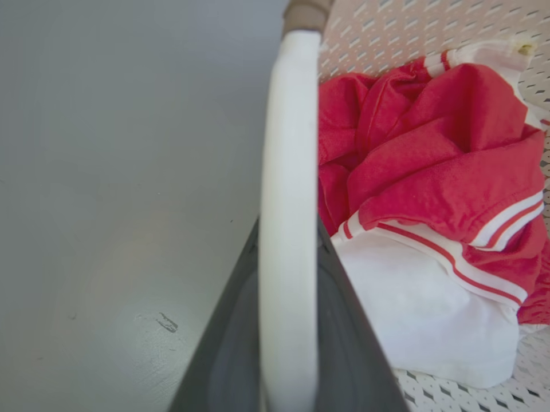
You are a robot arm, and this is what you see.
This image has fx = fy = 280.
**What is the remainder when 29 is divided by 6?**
The remainder is 5.

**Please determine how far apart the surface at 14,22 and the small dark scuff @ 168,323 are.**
30.6 cm

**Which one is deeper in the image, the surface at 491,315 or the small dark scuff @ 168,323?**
the small dark scuff @ 168,323

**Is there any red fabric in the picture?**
Yes, there is red fabric in the picture.

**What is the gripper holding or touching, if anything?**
Nothing that can be seen

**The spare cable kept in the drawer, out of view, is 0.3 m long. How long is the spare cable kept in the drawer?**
0.3 m

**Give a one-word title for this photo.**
Laundry

